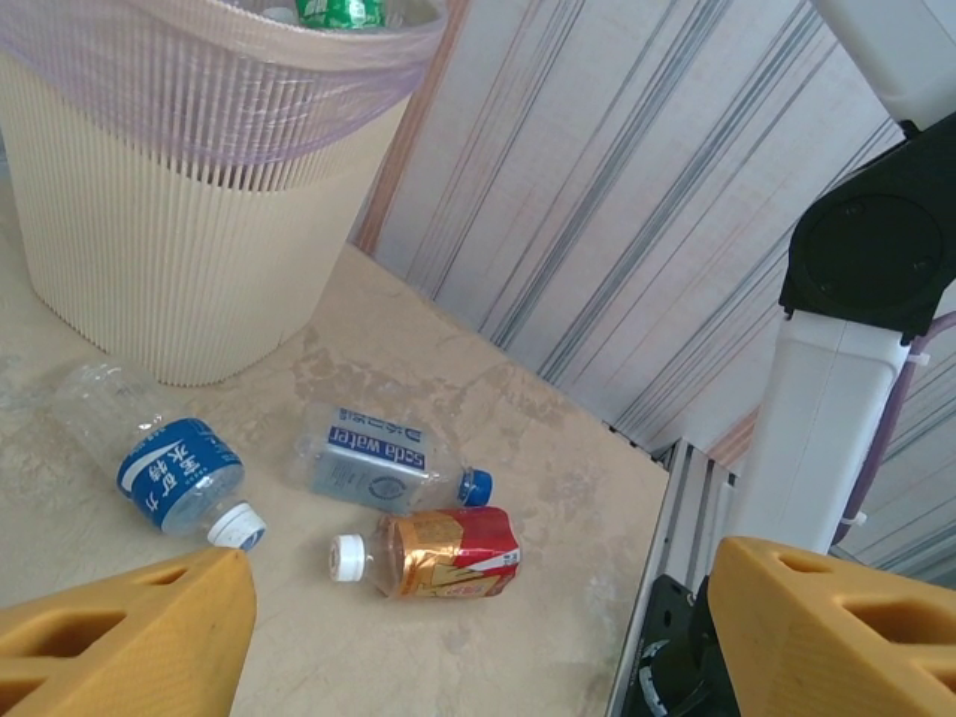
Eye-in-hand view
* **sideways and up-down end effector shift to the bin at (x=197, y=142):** 5.9 in to the left, 1.5 in up
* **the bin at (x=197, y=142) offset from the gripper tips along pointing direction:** 10.1 in
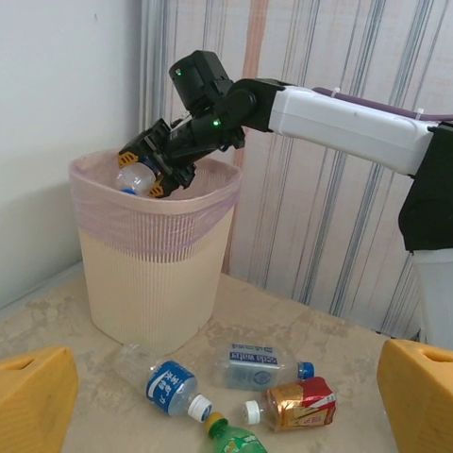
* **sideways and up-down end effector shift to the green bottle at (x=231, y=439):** 0.4 in to the right, 14.5 in down
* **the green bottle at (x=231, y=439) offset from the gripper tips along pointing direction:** 8.7 in
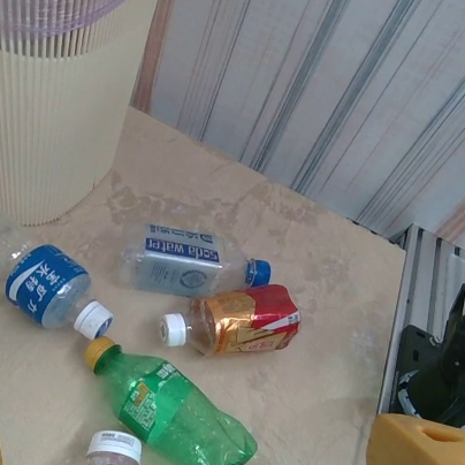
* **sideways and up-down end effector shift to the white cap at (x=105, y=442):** 2.1 in to the left, 7.3 in down
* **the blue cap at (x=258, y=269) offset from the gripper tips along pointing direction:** 14.3 in
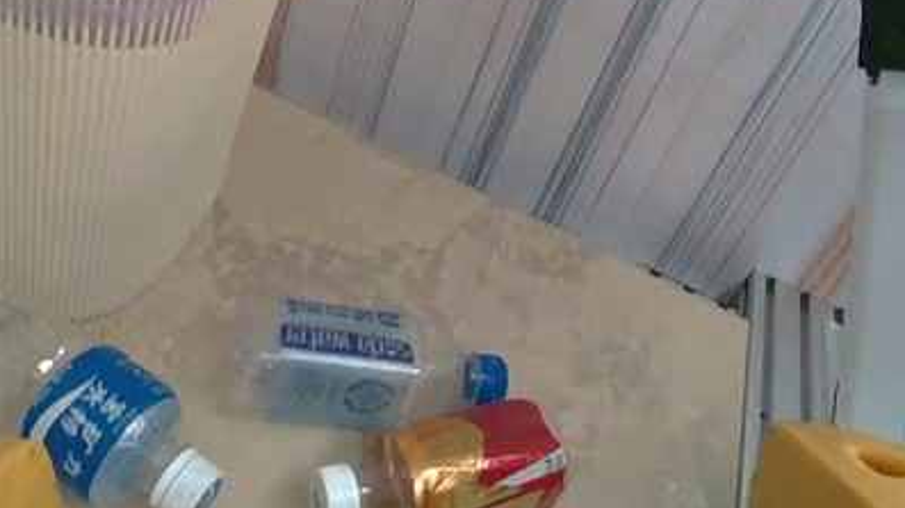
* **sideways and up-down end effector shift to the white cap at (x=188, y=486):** 3.8 in to the left, 9.9 in down
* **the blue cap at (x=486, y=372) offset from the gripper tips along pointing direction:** 13.4 in
